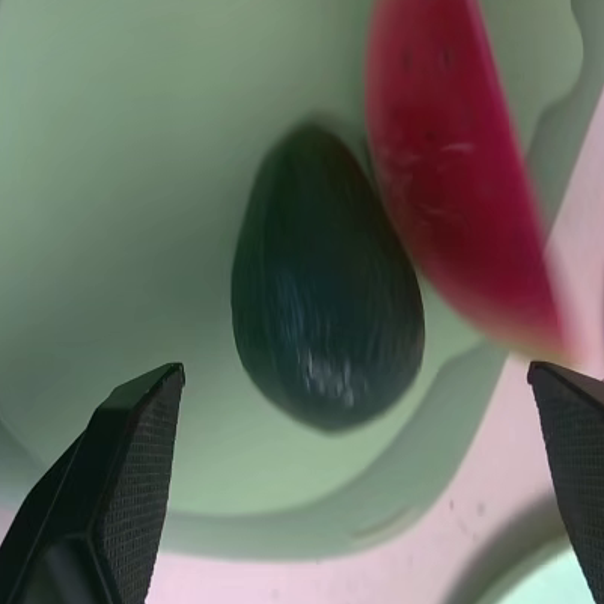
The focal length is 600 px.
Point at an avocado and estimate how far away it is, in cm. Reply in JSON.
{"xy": [327, 303], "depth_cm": 18.0}
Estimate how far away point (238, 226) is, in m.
0.20
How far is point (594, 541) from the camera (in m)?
0.10
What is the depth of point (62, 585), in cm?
7.8
